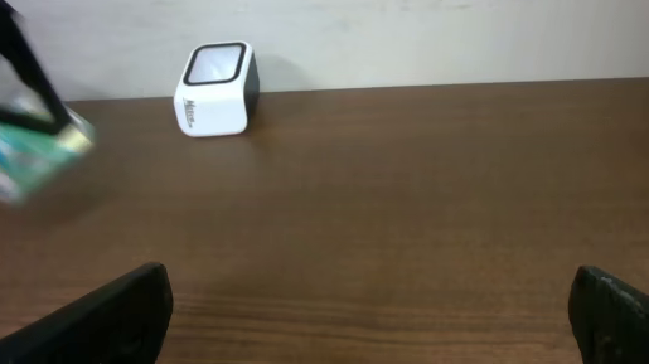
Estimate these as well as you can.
what's the side-to-side gap from the fingers to the teal packet
Measure in inches. No need to be exact. Answer: 9 inches left
how far forward along the approach axis is the teal packet relative to the finger tips
Measure in inches. No need to be exact. Answer: 6 inches
